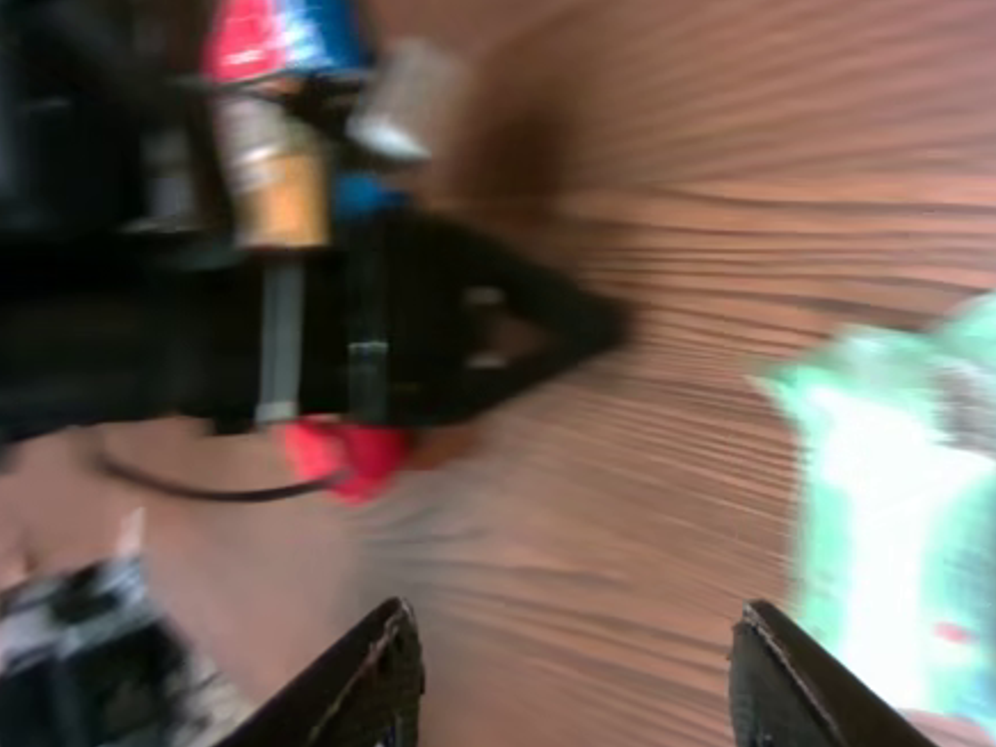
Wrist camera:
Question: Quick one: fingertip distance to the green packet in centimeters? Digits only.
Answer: 15.0

